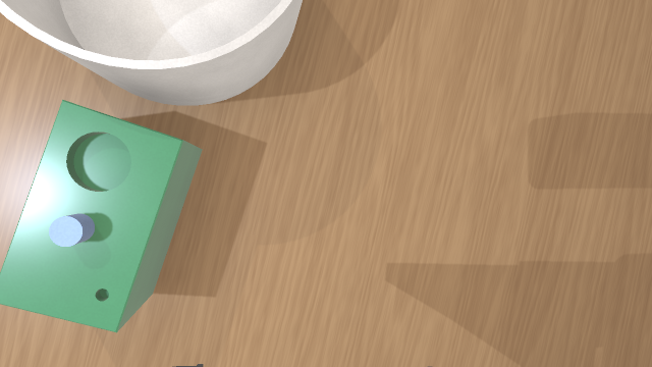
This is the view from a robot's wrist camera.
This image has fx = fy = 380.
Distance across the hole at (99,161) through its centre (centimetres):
2
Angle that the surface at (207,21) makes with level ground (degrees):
0
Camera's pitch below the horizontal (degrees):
80
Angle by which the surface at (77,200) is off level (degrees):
0
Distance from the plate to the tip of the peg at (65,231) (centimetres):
1
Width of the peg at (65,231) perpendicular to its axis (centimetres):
1
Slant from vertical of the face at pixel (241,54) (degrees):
1
